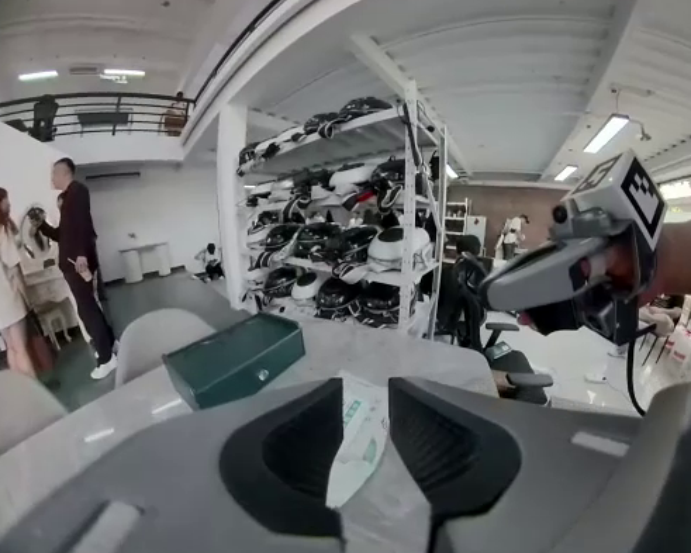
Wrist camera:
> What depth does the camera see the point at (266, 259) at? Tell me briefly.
Approximately 1.77 meters.
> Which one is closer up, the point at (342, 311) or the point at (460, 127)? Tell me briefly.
It looks like the point at (342, 311) is nearer.
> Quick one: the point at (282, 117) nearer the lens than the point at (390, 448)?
No
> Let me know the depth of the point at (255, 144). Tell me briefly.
Estimated at 1.82 meters.
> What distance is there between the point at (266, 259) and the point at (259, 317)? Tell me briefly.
approx 1.35 meters
